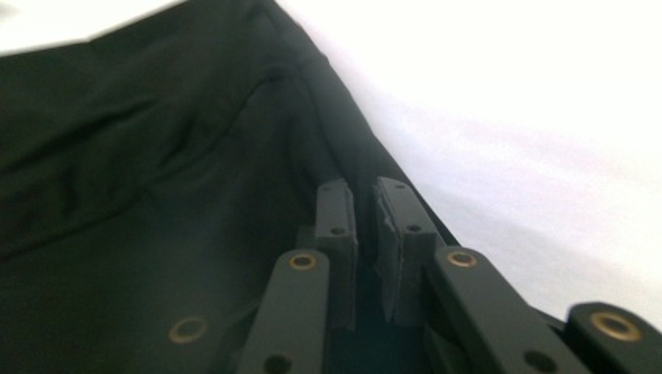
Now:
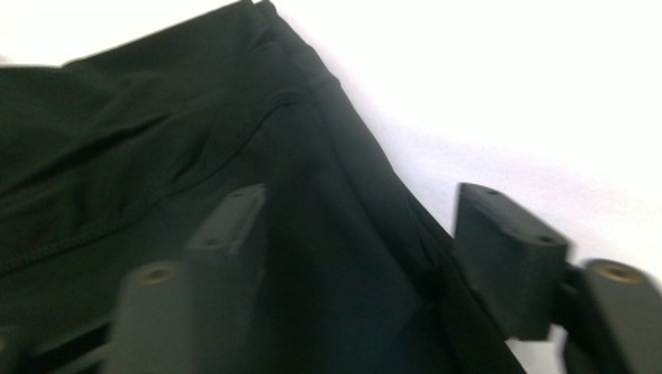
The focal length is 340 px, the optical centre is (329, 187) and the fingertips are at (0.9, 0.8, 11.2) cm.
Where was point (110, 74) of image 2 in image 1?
[104, 56]
